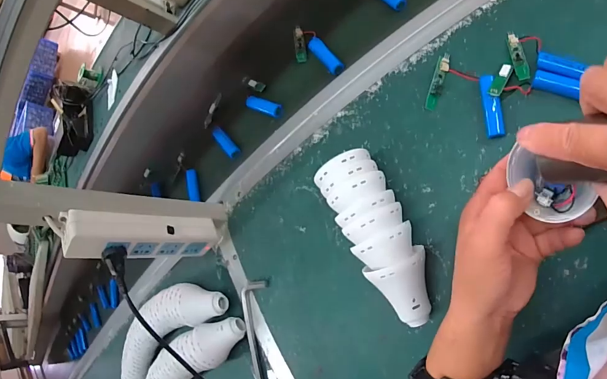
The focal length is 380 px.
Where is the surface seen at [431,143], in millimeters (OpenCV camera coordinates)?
(136, -49, 386)

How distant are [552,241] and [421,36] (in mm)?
289

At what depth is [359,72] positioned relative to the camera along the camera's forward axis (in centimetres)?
45.5

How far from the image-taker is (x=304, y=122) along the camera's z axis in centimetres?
49.7

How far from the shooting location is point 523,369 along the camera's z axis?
8.40 inches

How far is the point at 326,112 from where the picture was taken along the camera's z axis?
0.478 m

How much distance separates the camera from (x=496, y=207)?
0.199 meters

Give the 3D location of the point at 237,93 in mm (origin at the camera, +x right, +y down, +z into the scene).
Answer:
(-111, -148, 585)

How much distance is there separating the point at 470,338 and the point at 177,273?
54.9 centimetres

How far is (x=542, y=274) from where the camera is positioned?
303 mm

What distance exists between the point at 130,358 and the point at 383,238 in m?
0.622

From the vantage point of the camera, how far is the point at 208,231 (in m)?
0.518

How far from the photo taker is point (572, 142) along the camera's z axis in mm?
148

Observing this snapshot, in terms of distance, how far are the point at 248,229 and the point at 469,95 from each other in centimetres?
34.6

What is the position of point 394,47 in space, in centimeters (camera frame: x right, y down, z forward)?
(10.3, -17.3, 42.8)

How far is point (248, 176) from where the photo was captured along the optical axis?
0.553 meters
